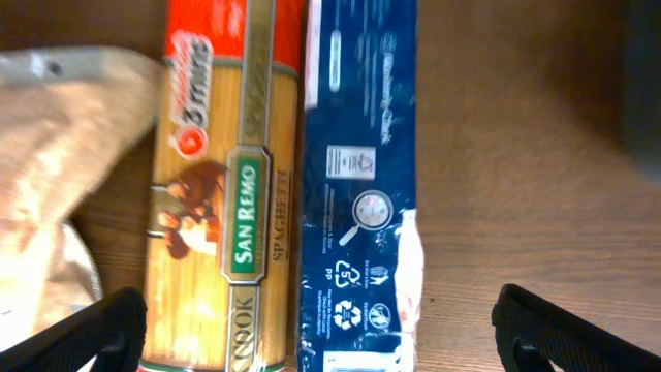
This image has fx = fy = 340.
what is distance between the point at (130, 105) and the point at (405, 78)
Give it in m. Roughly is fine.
0.17 m
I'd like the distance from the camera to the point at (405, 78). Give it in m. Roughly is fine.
0.15 m
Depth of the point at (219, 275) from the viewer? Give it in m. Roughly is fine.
0.19 m
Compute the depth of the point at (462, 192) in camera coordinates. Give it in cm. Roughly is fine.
22 cm
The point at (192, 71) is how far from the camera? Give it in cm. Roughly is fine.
20 cm
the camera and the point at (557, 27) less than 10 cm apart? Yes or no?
no
